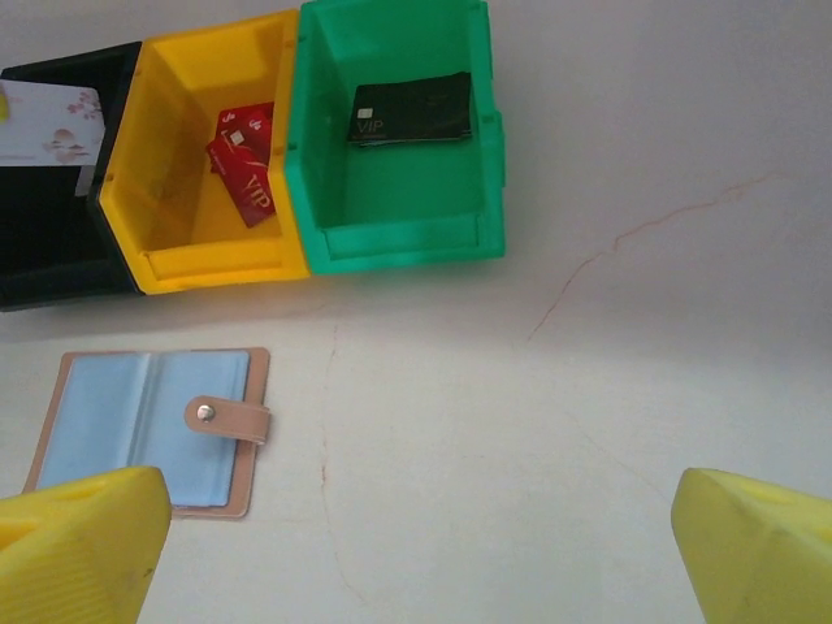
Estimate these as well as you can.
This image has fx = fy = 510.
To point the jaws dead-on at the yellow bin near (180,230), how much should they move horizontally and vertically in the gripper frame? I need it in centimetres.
left by 17 cm; down by 4 cm
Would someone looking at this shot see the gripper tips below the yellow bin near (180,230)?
yes
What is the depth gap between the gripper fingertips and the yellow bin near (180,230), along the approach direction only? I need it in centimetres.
29 cm
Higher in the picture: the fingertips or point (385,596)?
the fingertips
